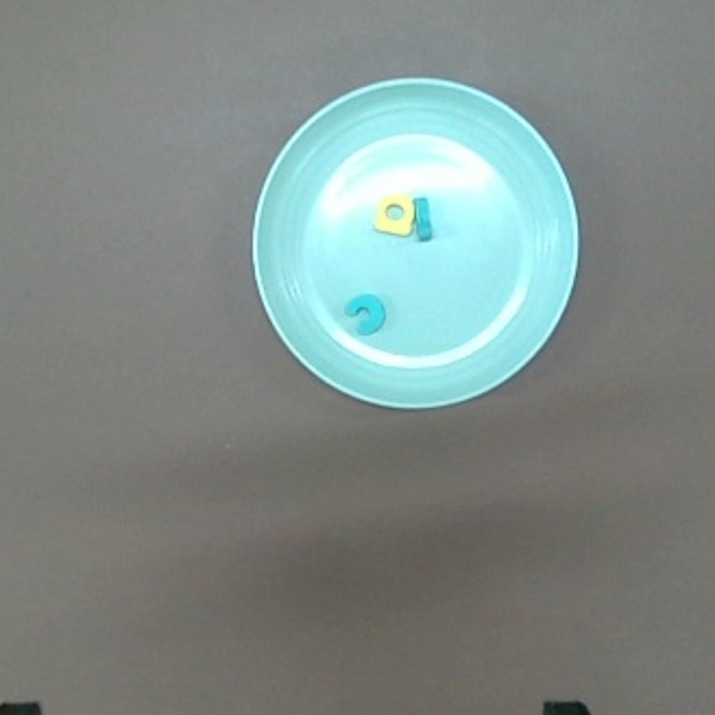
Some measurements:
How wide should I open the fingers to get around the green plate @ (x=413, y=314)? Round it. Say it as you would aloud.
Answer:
Twenty centimetres.
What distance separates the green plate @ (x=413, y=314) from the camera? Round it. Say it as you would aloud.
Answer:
Fifty-four centimetres.
